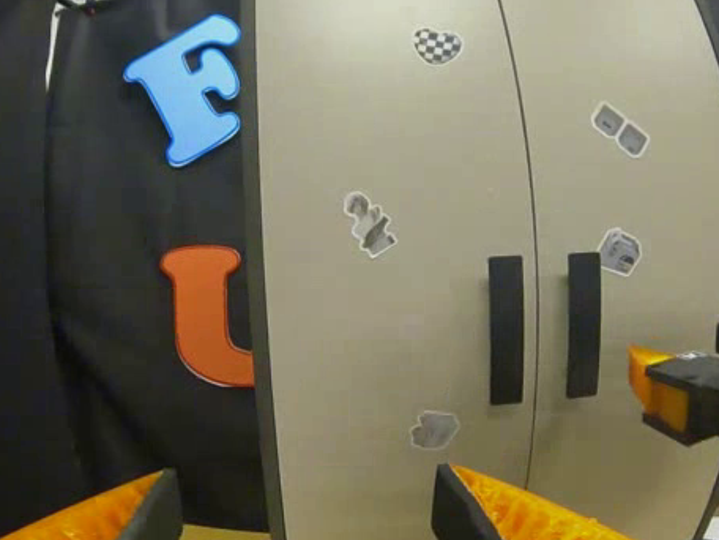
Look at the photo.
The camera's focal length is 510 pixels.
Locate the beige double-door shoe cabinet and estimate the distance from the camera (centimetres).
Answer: column 402, row 157, 44.3 cm
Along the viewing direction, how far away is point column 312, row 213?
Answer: Around 44.6 cm.
